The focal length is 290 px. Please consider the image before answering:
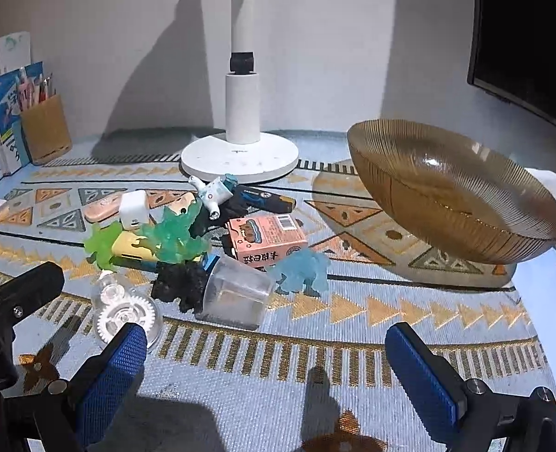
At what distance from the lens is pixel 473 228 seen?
0.542 feet

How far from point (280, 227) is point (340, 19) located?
339 millimetres

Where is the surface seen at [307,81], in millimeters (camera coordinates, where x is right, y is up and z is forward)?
(47, 224, 399)

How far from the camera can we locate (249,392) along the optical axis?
13.8 centimetres

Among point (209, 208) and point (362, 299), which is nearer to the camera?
point (362, 299)

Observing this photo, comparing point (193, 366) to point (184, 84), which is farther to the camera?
point (184, 84)

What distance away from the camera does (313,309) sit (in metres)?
0.188

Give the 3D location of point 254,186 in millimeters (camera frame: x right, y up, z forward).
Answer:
(-26, 44, 320)

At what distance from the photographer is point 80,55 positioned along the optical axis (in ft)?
1.229

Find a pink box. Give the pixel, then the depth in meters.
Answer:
[265, 239], 0.215 meters

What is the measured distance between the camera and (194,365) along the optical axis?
0.148 meters

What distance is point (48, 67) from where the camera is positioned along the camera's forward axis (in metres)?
0.379

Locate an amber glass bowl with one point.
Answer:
(455,188)

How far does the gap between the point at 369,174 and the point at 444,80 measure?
30.0cm

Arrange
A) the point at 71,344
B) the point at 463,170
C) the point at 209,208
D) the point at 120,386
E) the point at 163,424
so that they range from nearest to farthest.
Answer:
the point at 120,386 < the point at 163,424 < the point at 71,344 < the point at 209,208 < the point at 463,170

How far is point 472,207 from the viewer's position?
12.31 inches

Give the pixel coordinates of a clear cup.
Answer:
(235, 292)

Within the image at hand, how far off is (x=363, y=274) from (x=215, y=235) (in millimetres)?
131

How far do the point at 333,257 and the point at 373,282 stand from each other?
39 mm

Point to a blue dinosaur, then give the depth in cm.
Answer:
[305, 271], 19.7 cm

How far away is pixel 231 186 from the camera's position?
0.753 ft
